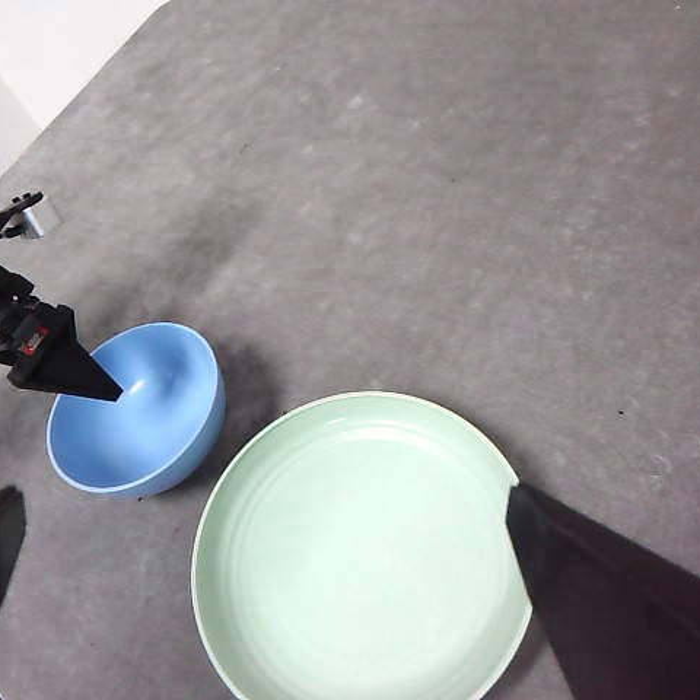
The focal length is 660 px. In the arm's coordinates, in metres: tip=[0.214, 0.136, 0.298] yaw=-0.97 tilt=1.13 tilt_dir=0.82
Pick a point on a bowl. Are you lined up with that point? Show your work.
Bowl: at (145, 416)
Going straight down, the gripper lands: below the picture
Error right in the picture ≈ -0.206 m
Error up in the picture ≈ 0.230 m
Picture right, in the arm's axes = (cos(yaw), sin(yaw)) = (cos(-0.97), sin(-0.97)) = (0.565, -0.825)
Picture up, in the arm's axes = (-sin(yaw), cos(yaw)) = (0.825, 0.565)
Move = error right × picture right + error up × picture up = -0.206 × (0.565, -0.825) + 0.230 × (0.825, 0.565) = (0.073, 0.300) m
Target = tip + move = (0.214, 0.136) + (0.073, 0.300) = (0.287, 0.436) m
Length of the move = √(0.073² + 0.300²) = 0.309 m
Lined up (within 0.02 m)? 0.309 ≥ 0.02, so no
